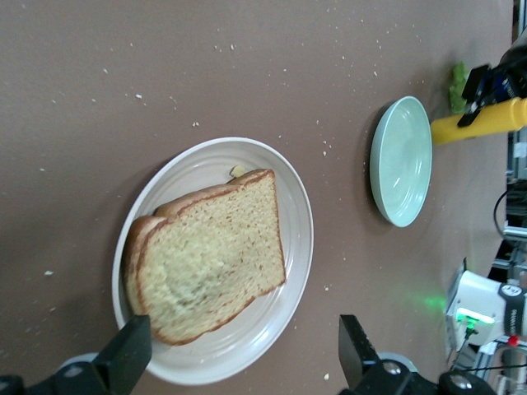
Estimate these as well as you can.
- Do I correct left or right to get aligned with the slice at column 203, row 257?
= left
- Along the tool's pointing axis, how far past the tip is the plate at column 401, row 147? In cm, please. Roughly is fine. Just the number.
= 36
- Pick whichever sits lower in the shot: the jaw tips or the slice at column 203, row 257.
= the jaw tips
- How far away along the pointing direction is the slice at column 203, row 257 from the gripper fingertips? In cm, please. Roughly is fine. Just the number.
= 8
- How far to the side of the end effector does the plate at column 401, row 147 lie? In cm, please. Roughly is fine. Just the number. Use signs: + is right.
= 23
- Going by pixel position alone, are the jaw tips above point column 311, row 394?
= yes
